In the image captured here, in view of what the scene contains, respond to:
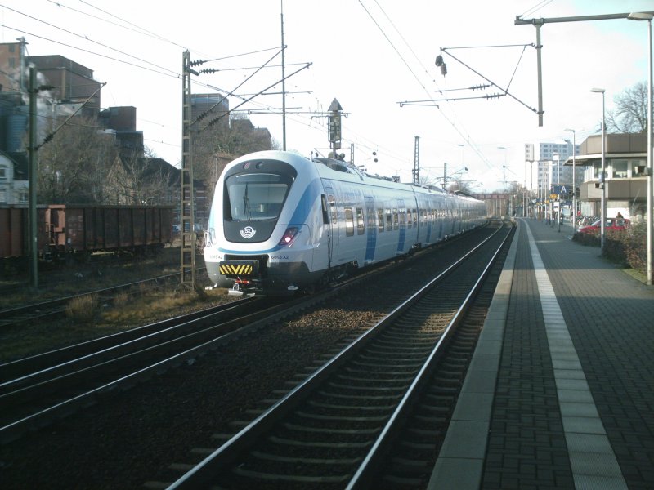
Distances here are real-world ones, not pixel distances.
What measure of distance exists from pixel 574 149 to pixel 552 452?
149 ft

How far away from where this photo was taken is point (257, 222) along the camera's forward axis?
42.0 feet

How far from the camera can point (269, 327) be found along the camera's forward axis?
440 inches

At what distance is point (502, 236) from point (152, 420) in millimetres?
44680

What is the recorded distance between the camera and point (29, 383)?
7734 mm

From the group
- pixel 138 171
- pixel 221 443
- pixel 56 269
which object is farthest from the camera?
pixel 138 171

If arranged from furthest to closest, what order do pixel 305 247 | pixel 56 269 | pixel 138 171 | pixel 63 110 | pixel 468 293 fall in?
pixel 63 110, pixel 138 171, pixel 56 269, pixel 468 293, pixel 305 247

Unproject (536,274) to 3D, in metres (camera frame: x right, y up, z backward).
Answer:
(6.47, -0.92, -19.36)

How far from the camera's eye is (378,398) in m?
6.90

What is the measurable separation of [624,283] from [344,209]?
782 centimetres

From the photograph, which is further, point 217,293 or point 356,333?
point 217,293

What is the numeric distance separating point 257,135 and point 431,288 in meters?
42.6

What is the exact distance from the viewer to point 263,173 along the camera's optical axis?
13.2 metres

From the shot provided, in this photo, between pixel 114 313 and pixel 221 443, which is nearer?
pixel 221 443

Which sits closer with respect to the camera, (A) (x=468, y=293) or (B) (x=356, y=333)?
(B) (x=356, y=333)

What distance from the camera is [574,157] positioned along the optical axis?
43.9 m

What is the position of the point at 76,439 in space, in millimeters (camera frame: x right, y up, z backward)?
(-2302, -1791, -5762)

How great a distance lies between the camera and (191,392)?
7.23 m

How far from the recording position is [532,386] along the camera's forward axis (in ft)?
23.2

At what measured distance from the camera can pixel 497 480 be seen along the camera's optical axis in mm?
4629

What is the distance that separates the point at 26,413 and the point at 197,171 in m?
43.5

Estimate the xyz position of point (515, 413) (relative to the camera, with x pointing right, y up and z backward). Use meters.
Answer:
(1.84, -1.65, -6.13)

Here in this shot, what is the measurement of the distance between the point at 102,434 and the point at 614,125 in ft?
213
